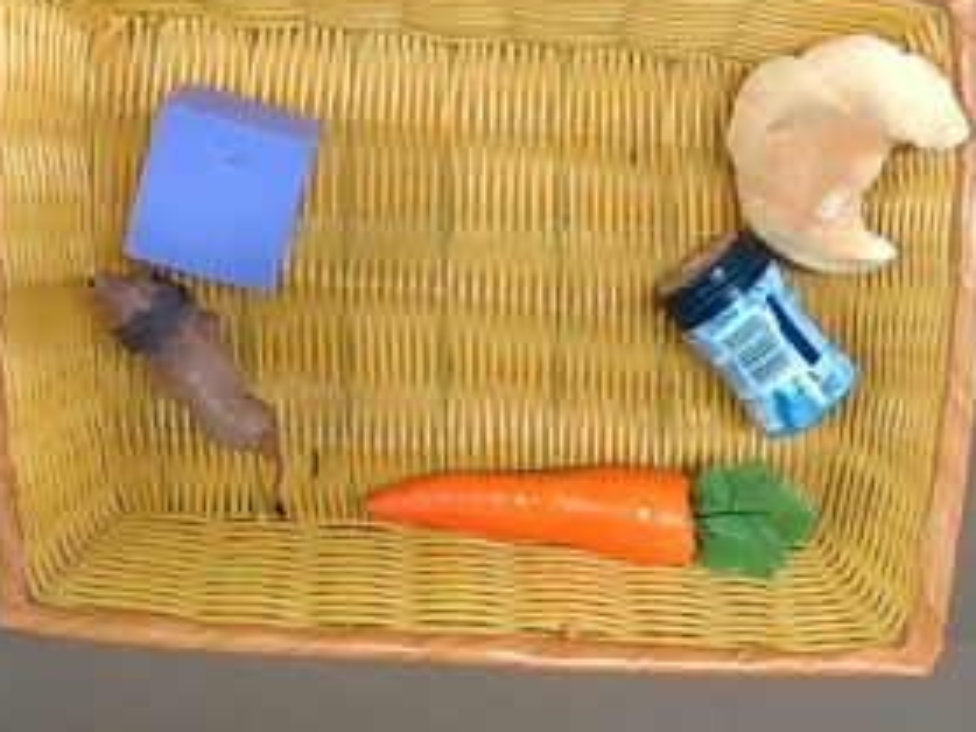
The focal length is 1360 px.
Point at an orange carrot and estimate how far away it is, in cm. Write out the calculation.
Position in the image: (606, 509)
Opposite edges: (372, 514), (690, 514)
Size in pixels = 690 − 372 = 318 px
Real size ≈ 13.8 cm
Distance = focal length × real size ÷ size in pixels = 1360 × 13.8 ÷ 318 = 59.0 cm
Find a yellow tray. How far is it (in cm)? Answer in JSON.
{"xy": [522, 99], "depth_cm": 57.3}
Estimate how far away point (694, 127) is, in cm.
57.6
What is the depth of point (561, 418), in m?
0.598
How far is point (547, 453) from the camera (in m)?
0.601
